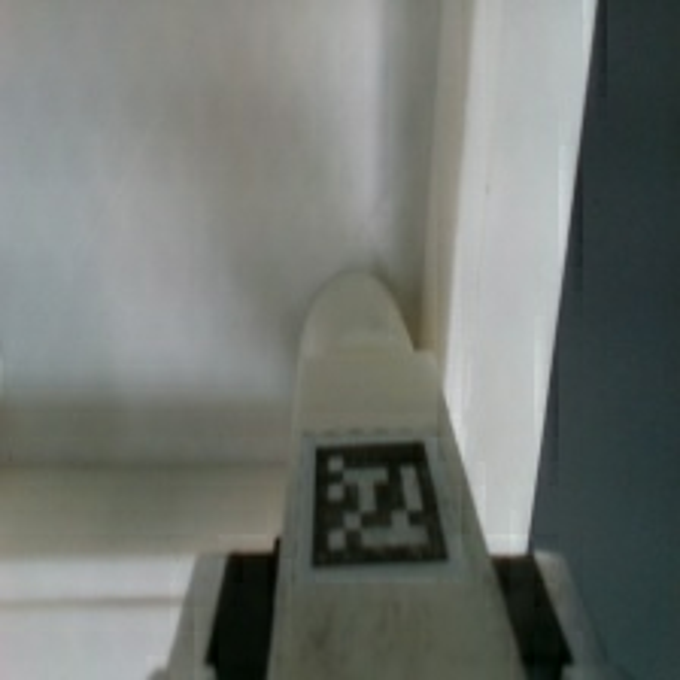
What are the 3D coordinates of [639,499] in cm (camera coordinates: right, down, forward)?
(9.9, 3.1, 16.3)

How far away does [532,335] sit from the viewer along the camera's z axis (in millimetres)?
115

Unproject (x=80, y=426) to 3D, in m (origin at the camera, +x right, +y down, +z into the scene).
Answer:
(-0.075, 0.015, 0.136)

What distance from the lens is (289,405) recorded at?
14.1 centimetres

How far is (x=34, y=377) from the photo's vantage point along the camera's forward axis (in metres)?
0.13

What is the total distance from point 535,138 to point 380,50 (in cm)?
4.1

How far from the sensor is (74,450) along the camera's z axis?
13.8 cm

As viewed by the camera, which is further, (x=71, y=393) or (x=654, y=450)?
(x=654, y=450)

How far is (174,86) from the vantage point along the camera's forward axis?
0.12m

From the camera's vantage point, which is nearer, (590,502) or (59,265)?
(59,265)

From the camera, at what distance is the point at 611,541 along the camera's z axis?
0.542 feet

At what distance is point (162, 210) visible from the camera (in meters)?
0.13

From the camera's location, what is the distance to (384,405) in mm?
86

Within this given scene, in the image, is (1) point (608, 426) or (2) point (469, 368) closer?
(2) point (469, 368)

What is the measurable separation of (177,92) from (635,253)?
0.436 ft

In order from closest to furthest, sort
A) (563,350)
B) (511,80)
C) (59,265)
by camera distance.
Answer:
1. (511,80)
2. (59,265)
3. (563,350)

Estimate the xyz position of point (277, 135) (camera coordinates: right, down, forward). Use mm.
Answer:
(-18, -29, 125)

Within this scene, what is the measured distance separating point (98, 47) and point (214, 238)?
0.04 m

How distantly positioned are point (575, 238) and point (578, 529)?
5.8cm

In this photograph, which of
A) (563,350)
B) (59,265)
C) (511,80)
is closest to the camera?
(511,80)

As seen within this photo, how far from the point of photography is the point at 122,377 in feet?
0.44

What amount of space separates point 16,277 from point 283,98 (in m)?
0.07
